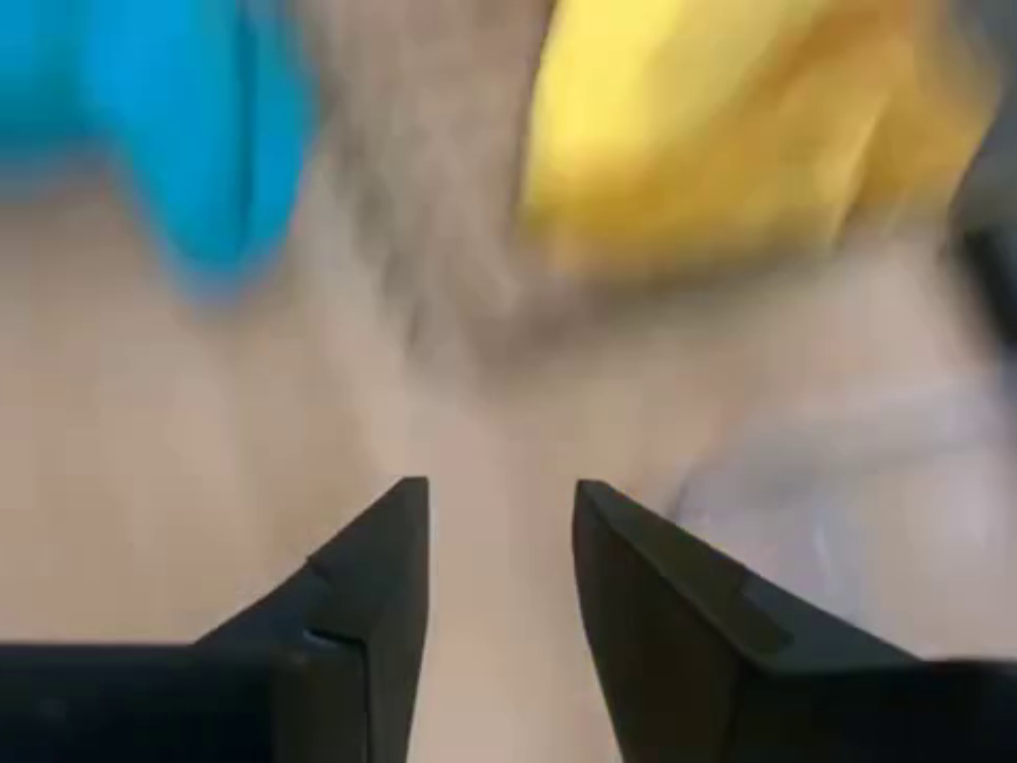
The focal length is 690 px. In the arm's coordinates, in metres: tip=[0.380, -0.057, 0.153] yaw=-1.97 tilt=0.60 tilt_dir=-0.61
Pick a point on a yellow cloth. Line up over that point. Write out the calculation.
Yellow cloth: at (742, 117)
Going straight down, the gripper lands at: (412, 527)
Error right in the picture ≈ 0.108 m
Error up in the picture ≈ 0.141 m
Picture right, in the arm's axes = (cos(yaw), sin(yaw)) = (cos(-1.97), sin(-1.97)) = (-0.389, -0.921)
Picture up, in the arm's axes = (-sin(yaw), cos(yaw)) = (0.921, -0.389)
Move = error right × picture right + error up × picture up = 0.108 × (-0.389, -0.921) + 0.141 × (0.921, -0.389) = (0.088, -0.154) m
Goal = tip + move = (0.380, -0.057) + (0.088, -0.154) = (0.468, -0.211) m
Distance to move = √(0.088² + (-0.154)²) = 0.177 m
Lined up before moving (within 0.02 m)? 0.177 ≥ 0.02, so no
